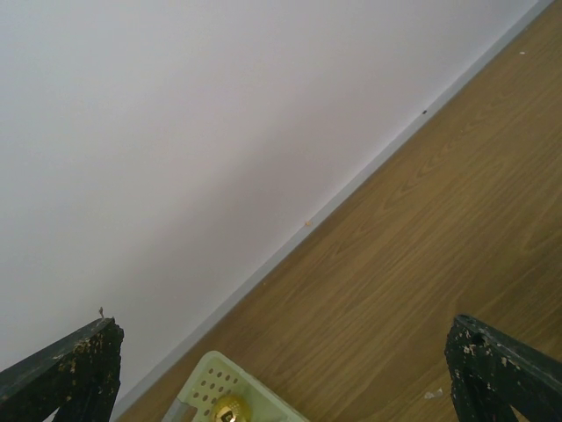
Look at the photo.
Need to know the nearer one: the spot at column 24, row 149 or the spot at column 320, row 268. Tell me briefly.
=> The spot at column 24, row 149, it seems.
Which lies at a shorter distance from the camera: the spot at column 494, row 75 or the spot at column 223, row 117? Answer in a sentence.
=> It's the spot at column 223, row 117.
Identify whichever of the spot at column 21, row 209 and the spot at column 258, row 173 lies farther from the camera. Answer in a sentence.
=> The spot at column 258, row 173 is farther.
What's the straight distance from the spot at column 79, row 248 over to the spot at column 258, row 173 in cm? Answer in a sentence.
=> I'd say 23.5 cm.
Based on this photo, what's the distance between the spot at column 494, row 75 and the spot at column 21, row 209 in cm? Answer in a sentence.
=> I get 65.4 cm.
The spot at column 79, row 248 — depth in cm? Answer in a sentence.
=> That's 39.3 cm.
Calculate the distance from the spot at column 24, row 149 to the spot at column 320, row 268. (in cm) Tell me briefly.
=> ~36.6 cm
